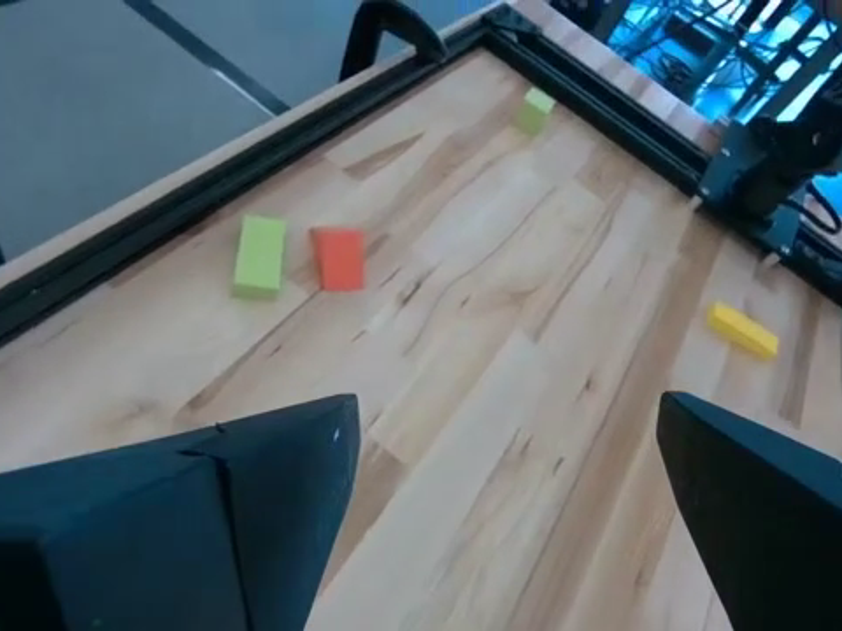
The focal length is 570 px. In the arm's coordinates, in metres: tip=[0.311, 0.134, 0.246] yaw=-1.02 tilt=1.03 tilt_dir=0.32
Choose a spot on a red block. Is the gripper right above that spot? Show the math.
Red block: pixel (339, 242)
Going straight down, the gripper lands at: (309, 624)
Gap right in the image ≈ -0.021 m (measured parallel to the ground, though from here the point appears right of the landing spot)
Gap up in the image ≈ 0.249 m
Image right, in the arm's axes = (cos(yaw), sin(yaw)) = (cos(-1.02), sin(-1.02)) = (0.523, -0.852)
Image up, in the arm's axes = (-sin(yaw), cos(yaw)) = (0.852, 0.523)
Move = gap right × image right + gap up × image up = -0.021 × (0.523, -0.852) + 0.249 × (0.852, 0.523) = (0.201, 0.148) m
New position = tip + move = (0.311, 0.134) + (0.201, 0.148) = (0.512, 0.282) m
Distance to move = √(0.201² + 0.148²) = 0.250 m
Lined up (within 0.02 m)? 0.250 ≥ 0.02, so no
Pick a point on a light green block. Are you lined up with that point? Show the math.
Light green block: pixel (256, 279)
Going straight down, the gripper lands at: (309, 624)
Gap right in the image ≈ -0.070 m
Gap up in the image ≈ 0.200 m
Image right, in the arm's axes = (cos(yaw), sin(yaw)) = (cos(-1.02), sin(-1.02)) = (0.523, -0.852)
Image up, in the arm's axes = (-sin(yaw), cos(yaw)) = (0.852, 0.523)
Move = gap right × image right + gap up × image up = -0.070 × (0.523, -0.852) + 0.200 × (0.852, 0.523) = (0.134, 0.164) m
New position = tip + move = (0.311, 0.134) + (0.134, 0.164) = (0.445, 0.298) m
Distance to move = √(0.134² + 0.164²) = 0.212 m
Lined up (within 0.02 m)? 0.212 ≥ 0.02, so no
